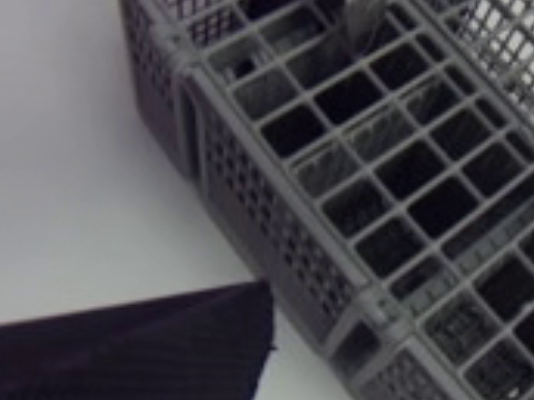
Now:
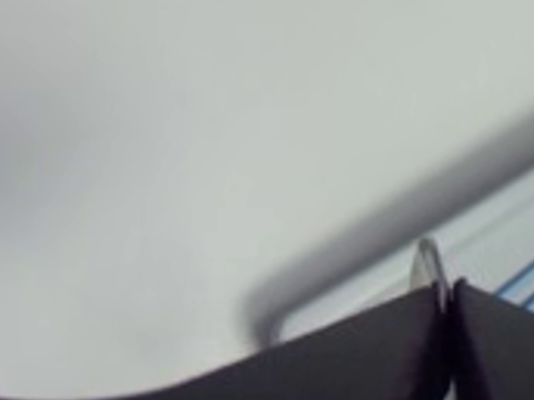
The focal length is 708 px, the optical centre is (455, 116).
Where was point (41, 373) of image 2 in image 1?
out of view
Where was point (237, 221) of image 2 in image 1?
out of view
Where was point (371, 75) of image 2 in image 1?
out of view
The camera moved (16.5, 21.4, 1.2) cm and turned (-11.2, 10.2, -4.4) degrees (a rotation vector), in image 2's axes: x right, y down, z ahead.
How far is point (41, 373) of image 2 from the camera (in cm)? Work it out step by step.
Same point in image 1: out of view, so can't triangulate
Depth ≈ 23.3 cm
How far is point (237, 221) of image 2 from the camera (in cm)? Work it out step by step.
Same point in image 1: out of view, so can't triangulate
Depth ≈ 29.3 cm
